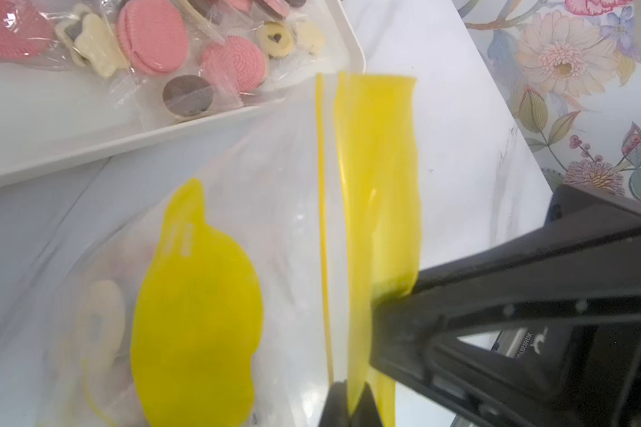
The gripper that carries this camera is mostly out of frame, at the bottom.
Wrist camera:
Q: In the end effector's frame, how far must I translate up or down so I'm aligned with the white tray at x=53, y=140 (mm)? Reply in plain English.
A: For the arm to point straight at the white tray at x=53, y=140, its up/down shift in the gripper frame is 21 mm up.
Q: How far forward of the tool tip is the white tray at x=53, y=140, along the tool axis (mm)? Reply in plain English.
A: The white tray at x=53, y=140 lies ahead of the gripper tips, along the gripper axis, by 131 mm.
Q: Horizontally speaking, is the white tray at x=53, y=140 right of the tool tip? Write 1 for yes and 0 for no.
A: 0
